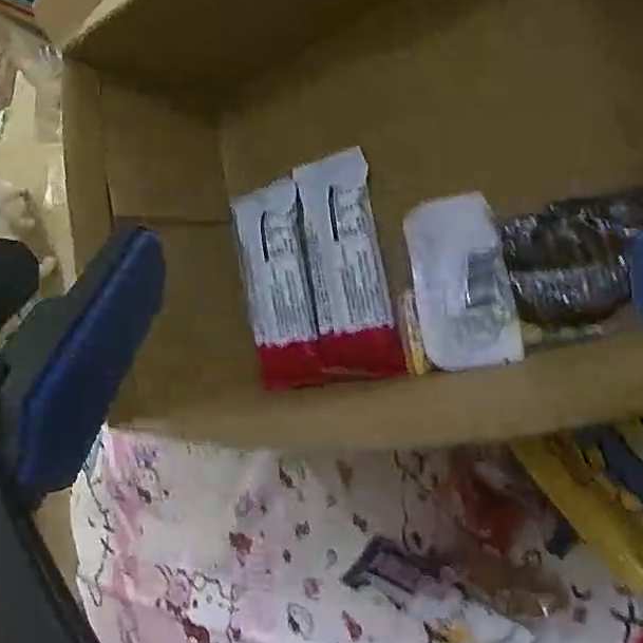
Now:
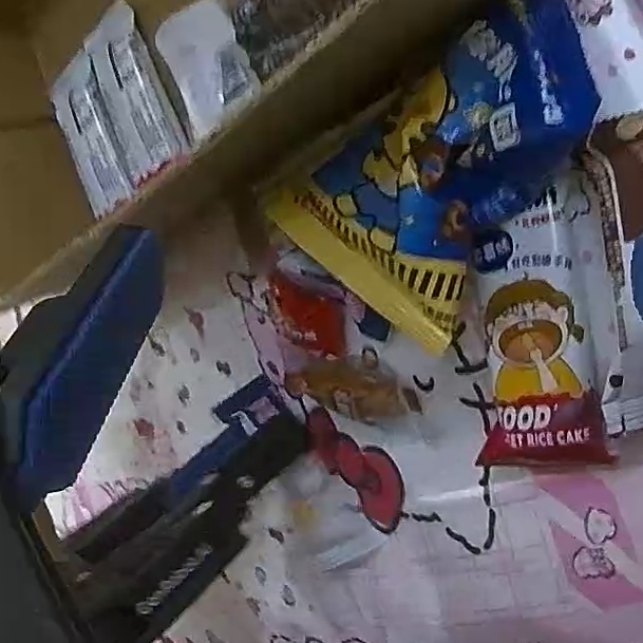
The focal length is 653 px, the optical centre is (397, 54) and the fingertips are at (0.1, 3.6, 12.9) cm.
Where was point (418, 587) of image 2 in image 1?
out of view
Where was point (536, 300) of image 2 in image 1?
out of view
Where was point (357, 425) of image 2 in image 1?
[495, 610]
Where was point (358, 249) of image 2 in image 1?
[595, 494]
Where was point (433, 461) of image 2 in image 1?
out of view
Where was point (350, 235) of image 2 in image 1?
[593, 484]
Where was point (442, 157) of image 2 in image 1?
out of view
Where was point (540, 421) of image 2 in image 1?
out of view
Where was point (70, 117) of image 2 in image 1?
[256, 237]
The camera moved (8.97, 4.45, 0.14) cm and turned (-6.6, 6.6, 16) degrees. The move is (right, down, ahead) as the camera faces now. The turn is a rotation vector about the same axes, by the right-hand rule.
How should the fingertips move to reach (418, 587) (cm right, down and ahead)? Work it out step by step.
In image 1: out of view, so can't triangulate
Depth by eye ≈ 18.3 cm
Right of the camera ≈ 0.8 cm
Down from the camera ≈ 19.9 cm
From the fingertips = (right, down, depth) − fingertips = (0.8, 19.9, 18.3) − (0.1, 3.6, 12.9) = (0.7, 16.3, 5.4) cm
If I closed now, would that point be between the fingertips? no
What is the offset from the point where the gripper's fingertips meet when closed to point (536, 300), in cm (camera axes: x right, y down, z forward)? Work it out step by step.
In image 1: out of view, so can't triangulate
Depth by eye ≈ 17.5 cm
Right of the camera ≈ 4.0 cm
Down from the camera ≈ 7.1 cm
From the fingertips = (right, down, depth) − fingertips = (4.0, 7.1, 17.5) − (0.1, 3.6, 12.9) = (3.9, 3.5, 4.6) cm
If I closed now, would that point be between the fingertips? no
